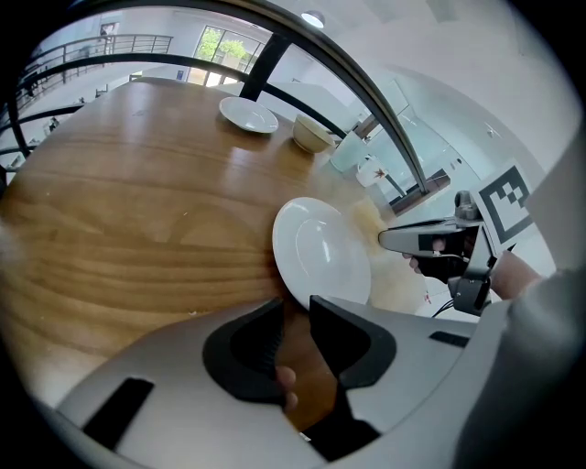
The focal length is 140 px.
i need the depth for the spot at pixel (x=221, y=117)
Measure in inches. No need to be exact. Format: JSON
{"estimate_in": 7}
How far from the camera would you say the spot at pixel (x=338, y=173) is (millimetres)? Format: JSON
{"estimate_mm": 341}
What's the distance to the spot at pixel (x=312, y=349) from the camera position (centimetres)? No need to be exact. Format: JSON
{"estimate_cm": 10}
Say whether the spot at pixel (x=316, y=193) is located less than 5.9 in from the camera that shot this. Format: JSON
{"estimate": false}
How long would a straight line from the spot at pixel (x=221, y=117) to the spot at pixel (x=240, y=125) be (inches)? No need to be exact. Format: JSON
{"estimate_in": 2}
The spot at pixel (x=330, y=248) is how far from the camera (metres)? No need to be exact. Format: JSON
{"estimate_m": 0.17}
